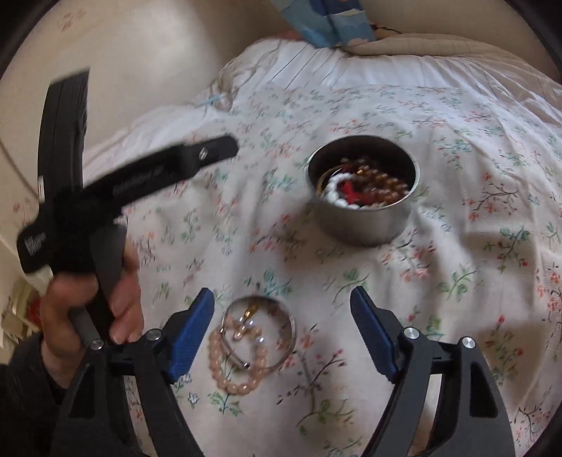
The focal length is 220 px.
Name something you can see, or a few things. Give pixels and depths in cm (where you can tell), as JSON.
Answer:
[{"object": "flowered bed sheet", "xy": [457, 281], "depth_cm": 11.0}, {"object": "pink bead bracelet", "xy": [235, 362]}, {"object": "bangle", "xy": [278, 338]}, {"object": "round tin", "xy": [364, 211], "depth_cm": 13.9}]

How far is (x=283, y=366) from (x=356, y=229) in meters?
0.113

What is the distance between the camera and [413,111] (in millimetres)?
247

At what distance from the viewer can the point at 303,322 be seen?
5.78 inches

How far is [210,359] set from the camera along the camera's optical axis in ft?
0.476

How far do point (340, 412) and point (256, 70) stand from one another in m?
0.768

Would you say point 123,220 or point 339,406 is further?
point 123,220

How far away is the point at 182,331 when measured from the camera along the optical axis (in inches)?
2.97

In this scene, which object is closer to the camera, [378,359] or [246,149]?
[378,359]

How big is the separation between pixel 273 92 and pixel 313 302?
22.21 inches

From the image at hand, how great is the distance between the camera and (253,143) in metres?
0.342

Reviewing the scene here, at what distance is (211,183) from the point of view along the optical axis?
0.999ft

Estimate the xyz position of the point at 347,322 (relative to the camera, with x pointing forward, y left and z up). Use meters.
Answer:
(0.135, -0.045, -0.059)

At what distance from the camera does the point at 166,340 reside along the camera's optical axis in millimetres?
69

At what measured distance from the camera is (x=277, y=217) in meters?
0.214

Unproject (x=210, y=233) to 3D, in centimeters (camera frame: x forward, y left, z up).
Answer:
(25.9, 8.9, 0.3)

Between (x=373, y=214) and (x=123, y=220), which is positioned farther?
(x=123, y=220)

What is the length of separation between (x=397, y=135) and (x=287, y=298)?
22.6 centimetres
